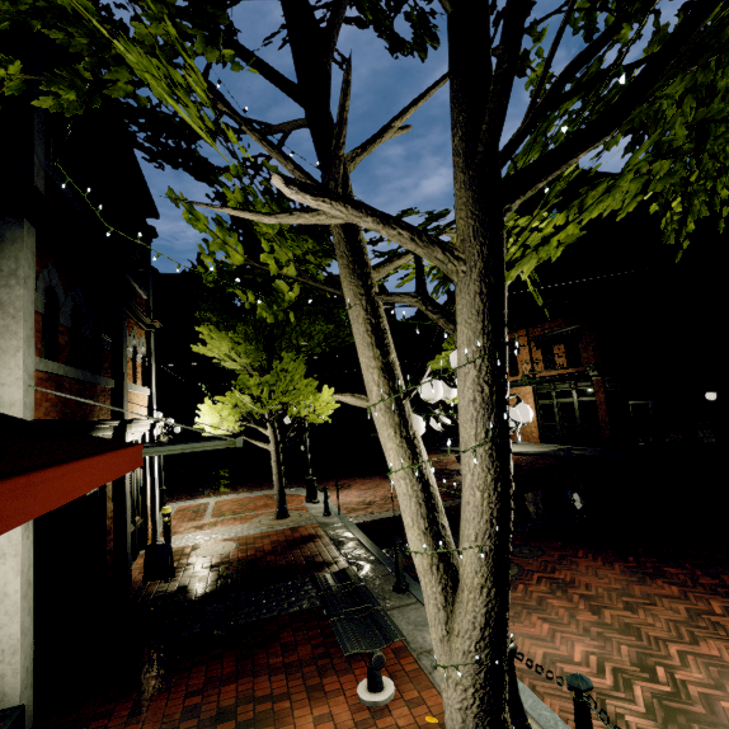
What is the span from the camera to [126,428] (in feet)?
27.9

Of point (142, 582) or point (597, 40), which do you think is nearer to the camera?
point (597, 40)

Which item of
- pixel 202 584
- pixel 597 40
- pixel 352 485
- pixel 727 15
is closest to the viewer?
pixel 727 15

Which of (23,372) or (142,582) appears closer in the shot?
(23,372)

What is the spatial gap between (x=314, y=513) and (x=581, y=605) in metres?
8.23

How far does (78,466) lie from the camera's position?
2758mm

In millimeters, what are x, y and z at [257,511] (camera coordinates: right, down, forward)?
(-3684, 5034, 14036)

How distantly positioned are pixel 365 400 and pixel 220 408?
1046 centimetres

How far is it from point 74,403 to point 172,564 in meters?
4.14

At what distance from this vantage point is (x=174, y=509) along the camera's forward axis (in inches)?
605

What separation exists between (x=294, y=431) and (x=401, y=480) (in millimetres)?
9992

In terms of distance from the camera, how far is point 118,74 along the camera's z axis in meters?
2.96

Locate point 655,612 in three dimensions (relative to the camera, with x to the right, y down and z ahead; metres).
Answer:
(4.23, 3.60, 6.00)

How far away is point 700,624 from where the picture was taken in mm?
5638

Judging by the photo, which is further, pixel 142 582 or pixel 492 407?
pixel 142 582

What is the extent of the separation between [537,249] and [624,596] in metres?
6.57

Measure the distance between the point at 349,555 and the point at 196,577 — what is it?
3.25 meters

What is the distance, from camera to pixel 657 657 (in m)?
5.06

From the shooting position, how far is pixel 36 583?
5542mm

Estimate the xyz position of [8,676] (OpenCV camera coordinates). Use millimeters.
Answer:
(-3851, 3369, 4426)

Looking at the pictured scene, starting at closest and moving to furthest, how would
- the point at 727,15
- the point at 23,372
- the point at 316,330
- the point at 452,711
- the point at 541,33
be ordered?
the point at 727,15, the point at 452,711, the point at 541,33, the point at 23,372, the point at 316,330

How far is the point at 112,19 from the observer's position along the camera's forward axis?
4.01 meters

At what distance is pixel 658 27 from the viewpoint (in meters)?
2.84
